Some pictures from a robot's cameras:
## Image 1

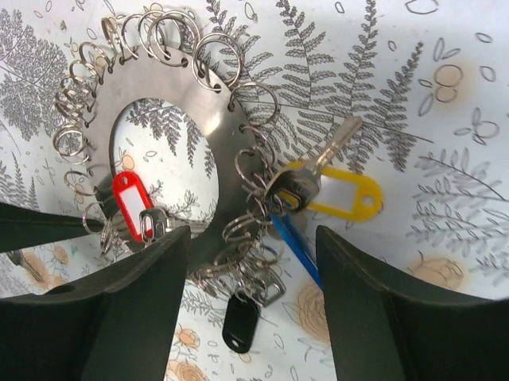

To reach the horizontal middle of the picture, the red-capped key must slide right.
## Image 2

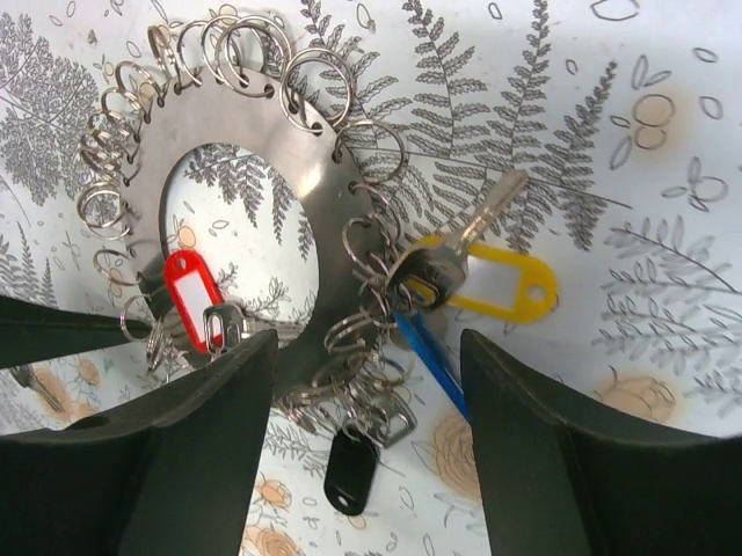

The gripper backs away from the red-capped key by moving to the right.
